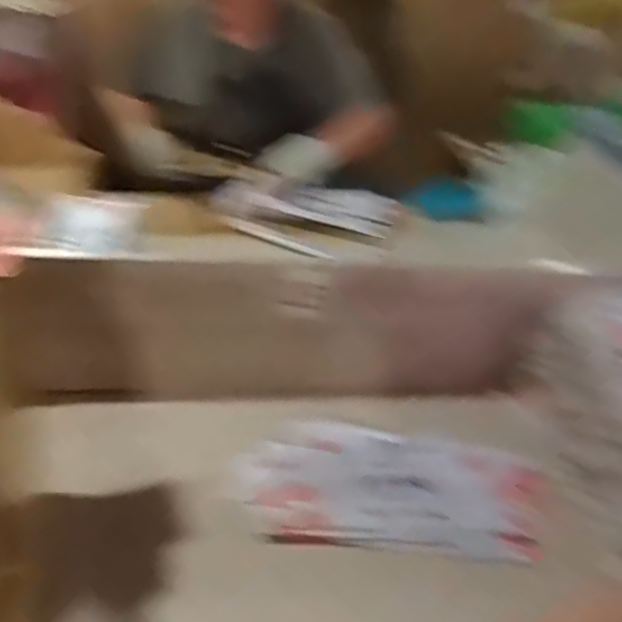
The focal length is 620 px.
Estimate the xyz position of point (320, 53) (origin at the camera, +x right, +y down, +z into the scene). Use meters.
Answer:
(0.019, -0.521, 1.246)

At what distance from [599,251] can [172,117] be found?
35.60 inches

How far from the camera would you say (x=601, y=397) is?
0.72m

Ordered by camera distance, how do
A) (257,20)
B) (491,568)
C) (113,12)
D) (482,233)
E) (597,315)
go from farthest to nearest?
(113,12), (257,20), (482,233), (597,315), (491,568)

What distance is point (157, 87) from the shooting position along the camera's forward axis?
1619 mm

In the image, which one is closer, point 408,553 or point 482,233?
point 408,553

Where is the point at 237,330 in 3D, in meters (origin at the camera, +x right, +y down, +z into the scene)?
(-0.094, 0.025, 0.785)

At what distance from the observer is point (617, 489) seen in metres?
0.68

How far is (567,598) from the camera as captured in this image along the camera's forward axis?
0.62m

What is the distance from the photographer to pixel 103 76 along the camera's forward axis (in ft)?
5.46

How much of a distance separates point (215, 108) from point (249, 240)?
0.49 m

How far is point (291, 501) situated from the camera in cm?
68.0

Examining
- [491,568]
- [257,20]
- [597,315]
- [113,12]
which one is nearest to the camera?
[491,568]

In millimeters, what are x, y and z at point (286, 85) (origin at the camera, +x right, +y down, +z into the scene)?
(-55, -502, 1368)

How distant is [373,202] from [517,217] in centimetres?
26.8

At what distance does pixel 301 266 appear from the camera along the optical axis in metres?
0.73

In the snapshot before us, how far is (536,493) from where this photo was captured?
71.3 cm

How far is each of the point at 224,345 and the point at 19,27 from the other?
1.38m

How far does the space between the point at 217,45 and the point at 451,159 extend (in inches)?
25.45

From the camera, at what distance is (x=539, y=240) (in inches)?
43.81

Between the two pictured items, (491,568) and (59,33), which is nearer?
(491,568)

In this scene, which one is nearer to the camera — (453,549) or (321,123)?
(453,549)

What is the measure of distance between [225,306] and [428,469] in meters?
0.31
